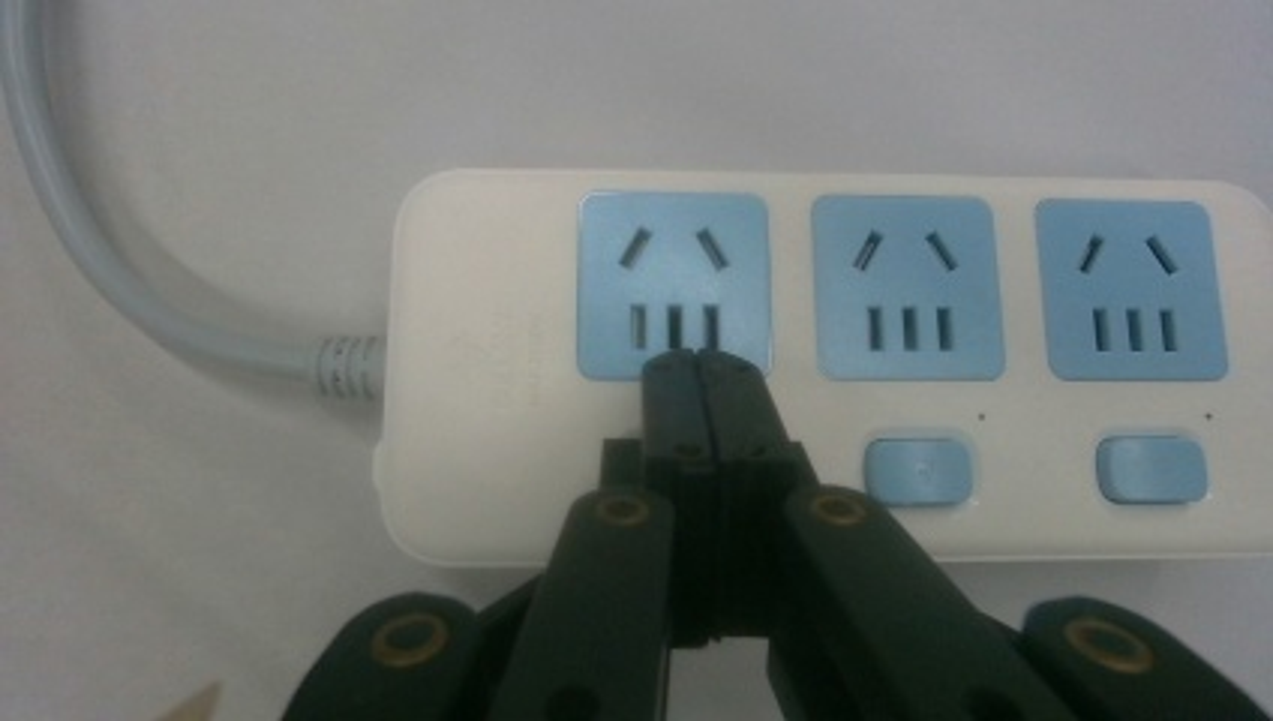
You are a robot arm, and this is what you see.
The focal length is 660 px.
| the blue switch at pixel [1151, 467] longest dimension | 1.9 centimetres. |
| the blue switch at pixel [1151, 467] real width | 1.1 centimetres. |
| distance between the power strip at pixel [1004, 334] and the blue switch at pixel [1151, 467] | 3.3 centimetres. |
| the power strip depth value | 11.6 centimetres. |
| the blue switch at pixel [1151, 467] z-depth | 11.2 centimetres. |
